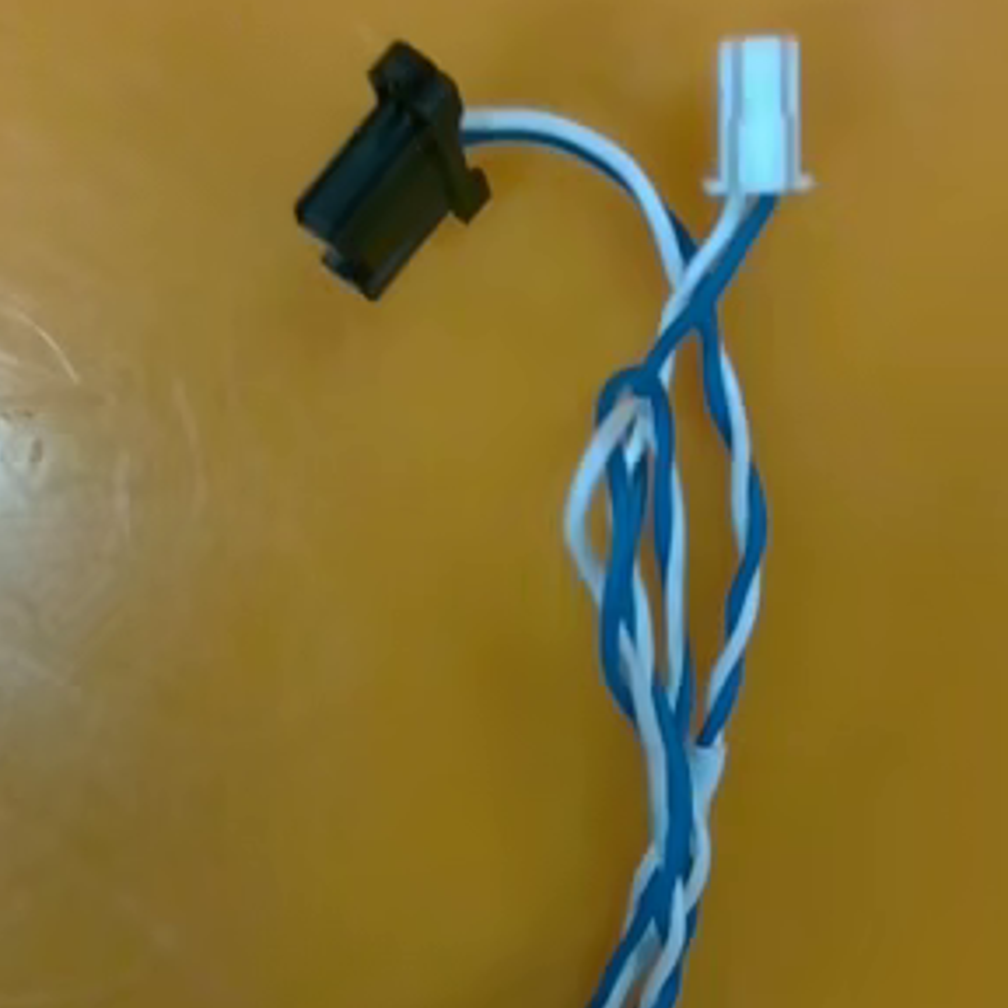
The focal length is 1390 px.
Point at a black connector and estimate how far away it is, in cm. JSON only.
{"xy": [383, 169], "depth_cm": 7.3}
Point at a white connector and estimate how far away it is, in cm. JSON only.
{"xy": [761, 110], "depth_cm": 7.7}
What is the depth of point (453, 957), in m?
0.110
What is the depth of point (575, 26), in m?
0.082
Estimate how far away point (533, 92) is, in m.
0.083
